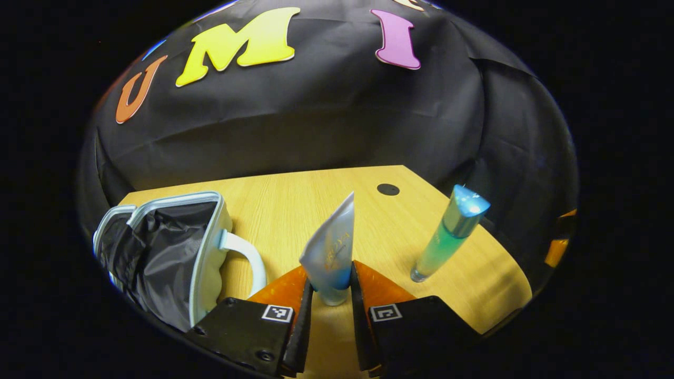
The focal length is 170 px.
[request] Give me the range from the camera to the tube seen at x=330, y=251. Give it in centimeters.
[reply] roughly 9.7 cm
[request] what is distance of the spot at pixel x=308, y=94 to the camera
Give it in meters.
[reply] roughly 0.329 m
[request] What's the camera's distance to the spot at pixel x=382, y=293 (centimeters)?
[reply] roughly 8.4 cm
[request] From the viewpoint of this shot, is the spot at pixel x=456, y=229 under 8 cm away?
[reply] no
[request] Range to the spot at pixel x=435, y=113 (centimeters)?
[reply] roughly 39.6 cm
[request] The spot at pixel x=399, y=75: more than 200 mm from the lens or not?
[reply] yes
